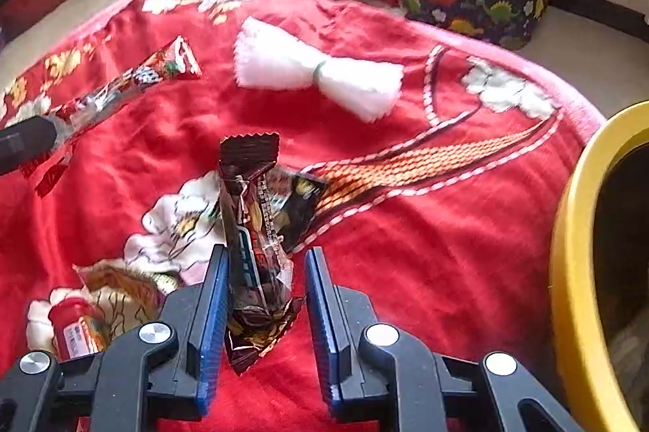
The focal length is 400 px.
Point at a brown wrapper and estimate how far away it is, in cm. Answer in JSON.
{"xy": [265, 308], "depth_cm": 11.1}
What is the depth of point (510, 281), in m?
0.18
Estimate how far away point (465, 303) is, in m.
0.18
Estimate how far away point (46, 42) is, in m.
0.99
